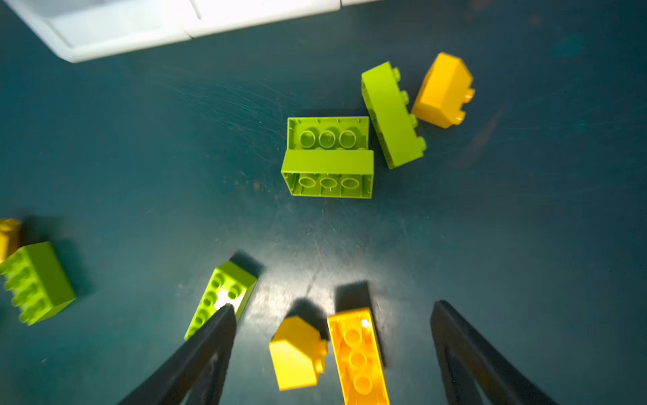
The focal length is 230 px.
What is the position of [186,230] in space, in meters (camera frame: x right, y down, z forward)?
(-0.126, 0.031, 0.209)

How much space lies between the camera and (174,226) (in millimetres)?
211

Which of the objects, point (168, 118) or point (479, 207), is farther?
point (168, 118)

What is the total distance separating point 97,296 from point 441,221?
326 mm

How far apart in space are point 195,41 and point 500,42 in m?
0.256

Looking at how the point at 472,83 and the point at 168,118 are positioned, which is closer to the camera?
the point at 472,83

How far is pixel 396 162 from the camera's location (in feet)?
0.509

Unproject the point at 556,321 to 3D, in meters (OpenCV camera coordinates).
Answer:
(0.173, 0.088, 0.168)

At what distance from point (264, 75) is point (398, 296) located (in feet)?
0.680

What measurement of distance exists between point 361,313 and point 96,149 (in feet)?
0.930

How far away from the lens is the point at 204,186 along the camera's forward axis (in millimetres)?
206

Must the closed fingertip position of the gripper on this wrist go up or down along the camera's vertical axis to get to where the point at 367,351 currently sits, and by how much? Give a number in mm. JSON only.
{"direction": "down", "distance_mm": 57}

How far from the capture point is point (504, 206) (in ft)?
0.565

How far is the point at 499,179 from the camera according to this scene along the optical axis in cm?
17.3

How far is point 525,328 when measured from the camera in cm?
17.0

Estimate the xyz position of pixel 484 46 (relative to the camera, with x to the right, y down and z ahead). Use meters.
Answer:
(0.124, -0.105, 0.174)

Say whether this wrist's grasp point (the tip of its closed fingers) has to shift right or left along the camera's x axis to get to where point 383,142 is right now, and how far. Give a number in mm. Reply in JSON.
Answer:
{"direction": "right", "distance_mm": 39}

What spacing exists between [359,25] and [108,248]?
0.301 metres

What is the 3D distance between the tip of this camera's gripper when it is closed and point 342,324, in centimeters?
8.5

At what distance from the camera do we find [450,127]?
177mm

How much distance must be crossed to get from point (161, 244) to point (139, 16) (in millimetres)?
176

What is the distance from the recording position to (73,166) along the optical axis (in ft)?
0.741

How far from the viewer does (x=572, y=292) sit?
166 millimetres

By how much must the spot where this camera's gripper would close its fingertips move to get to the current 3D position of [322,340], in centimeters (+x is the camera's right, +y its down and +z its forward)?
(-0.5, 6.1, 9.1)

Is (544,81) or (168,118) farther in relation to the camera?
(168,118)
